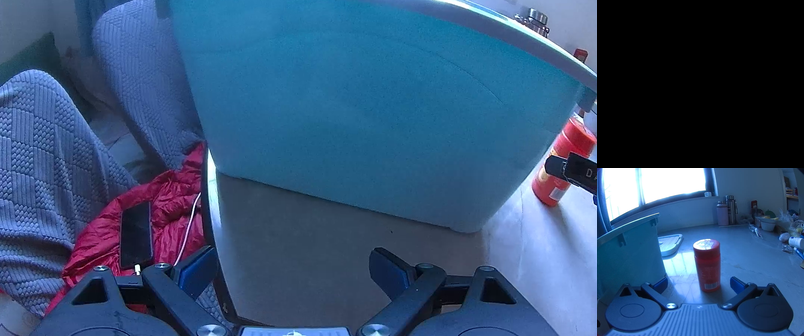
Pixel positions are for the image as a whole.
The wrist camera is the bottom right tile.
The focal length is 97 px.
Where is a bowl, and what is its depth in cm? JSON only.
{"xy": [767, 223], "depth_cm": 47.4}
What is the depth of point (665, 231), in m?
0.799
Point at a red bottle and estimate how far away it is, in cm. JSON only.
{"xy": [707, 266], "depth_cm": 16.8}
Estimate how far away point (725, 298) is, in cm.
18.2
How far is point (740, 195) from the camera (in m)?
0.651
